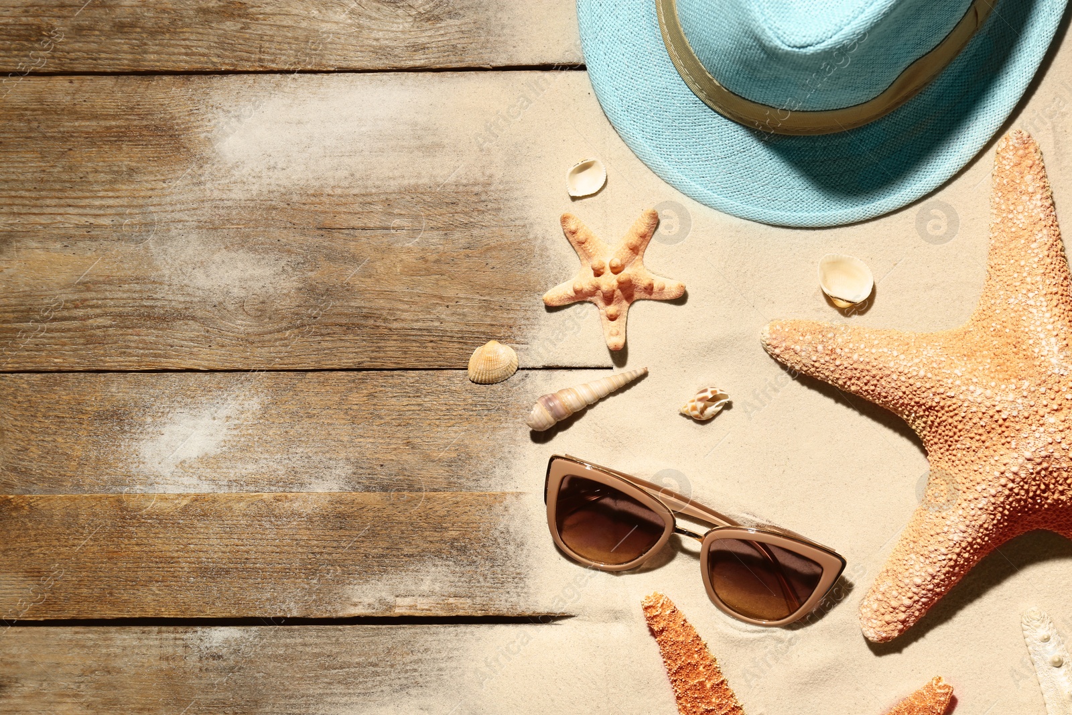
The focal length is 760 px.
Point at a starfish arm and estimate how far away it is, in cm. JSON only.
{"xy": [852, 359], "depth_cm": 33.4}
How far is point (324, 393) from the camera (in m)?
0.38
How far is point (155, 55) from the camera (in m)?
0.38
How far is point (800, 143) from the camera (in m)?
0.34
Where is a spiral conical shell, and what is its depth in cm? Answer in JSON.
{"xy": [576, 399], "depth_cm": 36.3}
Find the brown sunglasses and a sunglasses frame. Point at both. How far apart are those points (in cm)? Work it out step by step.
Brown sunglasses: at (648, 523), depth: about 36.0 cm
Sunglasses frame: at (696, 512), depth: about 36.5 cm
Difference in the image plane: about 2.4 cm
Depth difference = 36.5 - 36.0 = 0.5 cm
Total distance = sqrt(difference in the image plane^2 + depth difference^2) = sqrt(2.4^2 + 0.5^2) = 2.5 cm
